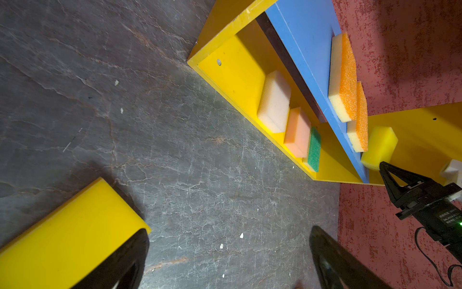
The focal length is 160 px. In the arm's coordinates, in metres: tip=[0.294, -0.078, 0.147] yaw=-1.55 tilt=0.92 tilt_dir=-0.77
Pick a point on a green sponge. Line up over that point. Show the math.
Green sponge: pixel (311, 160)
Where the gripper would land: (147, 200)
Offset right in the picture ≈ 0.429 m
Offset up in the picture ≈ 0.051 m
Picture right, in the arm's axes = (cos(yaw), sin(yaw)) = (cos(-1.55), sin(-1.55)) = (0.021, -1.000)
Picture up, in the arm's axes = (-sin(yaw), cos(yaw)) = (1.000, 0.021)
Move = offset right × picture right + offset up × picture up = 0.429 × (0.021, -1.000) + 0.051 × (1.000, 0.021) = (0.060, -0.428) m
Target = tip + move = (0.294, -0.078) + (0.060, -0.428) = (0.354, -0.506) m
Length of the move = √(0.060² + (-0.428)²) = 0.432 m
Lined up before moving (within 0.02 m)? 0.432 ≥ 0.02, so no
